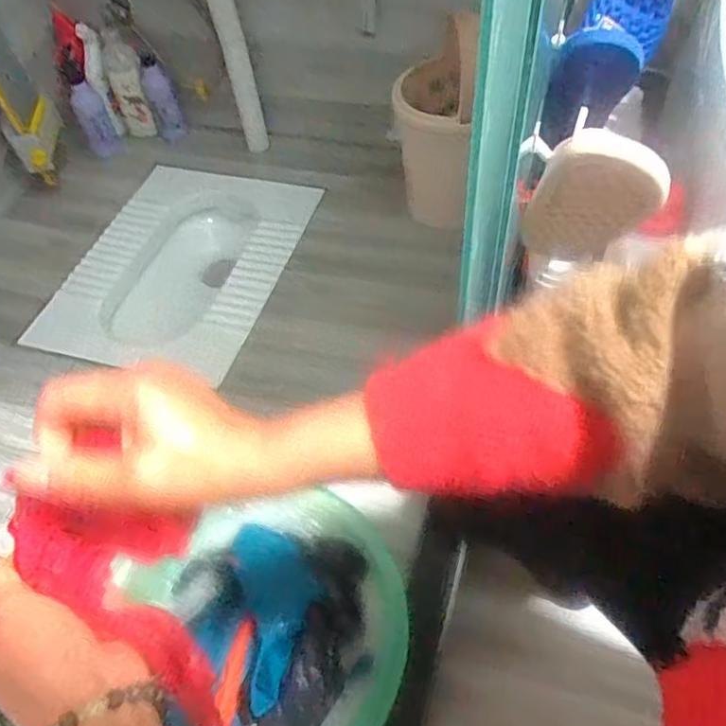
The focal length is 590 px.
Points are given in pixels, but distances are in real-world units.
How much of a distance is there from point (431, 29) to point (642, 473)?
3.497 feet

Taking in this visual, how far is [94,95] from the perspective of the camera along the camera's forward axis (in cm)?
140.4

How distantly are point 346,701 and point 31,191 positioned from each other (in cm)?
117.4

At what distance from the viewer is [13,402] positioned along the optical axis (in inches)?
40.34

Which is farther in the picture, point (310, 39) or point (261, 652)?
point (310, 39)

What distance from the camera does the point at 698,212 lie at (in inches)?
27.83

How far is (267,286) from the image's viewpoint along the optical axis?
1.190m

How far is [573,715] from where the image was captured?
0.678 m

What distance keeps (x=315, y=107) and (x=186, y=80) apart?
0.303 metres

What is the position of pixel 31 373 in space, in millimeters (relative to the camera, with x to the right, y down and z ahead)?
(-596, 19, 1066)

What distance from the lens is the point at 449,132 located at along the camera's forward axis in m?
0.969

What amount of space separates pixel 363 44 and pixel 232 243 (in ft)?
1.595

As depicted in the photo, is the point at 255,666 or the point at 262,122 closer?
the point at 255,666

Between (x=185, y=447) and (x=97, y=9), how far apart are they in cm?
136.4

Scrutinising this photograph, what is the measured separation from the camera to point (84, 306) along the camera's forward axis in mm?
1131

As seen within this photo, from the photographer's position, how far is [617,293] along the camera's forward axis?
0.281 metres

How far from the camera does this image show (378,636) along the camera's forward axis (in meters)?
0.681

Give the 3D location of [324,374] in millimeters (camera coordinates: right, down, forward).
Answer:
(-66, 20, 1008)

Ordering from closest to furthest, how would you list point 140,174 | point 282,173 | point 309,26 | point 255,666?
point 255,666 → point 309,26 → point 282,173 → point 140,174

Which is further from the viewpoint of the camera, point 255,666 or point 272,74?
point 272,74

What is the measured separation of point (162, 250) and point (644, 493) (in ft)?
3.873

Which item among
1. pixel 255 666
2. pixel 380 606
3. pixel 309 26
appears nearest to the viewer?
pixel 255 666

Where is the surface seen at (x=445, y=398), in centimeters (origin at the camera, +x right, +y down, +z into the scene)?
(4.3, 1.9, 30.5)
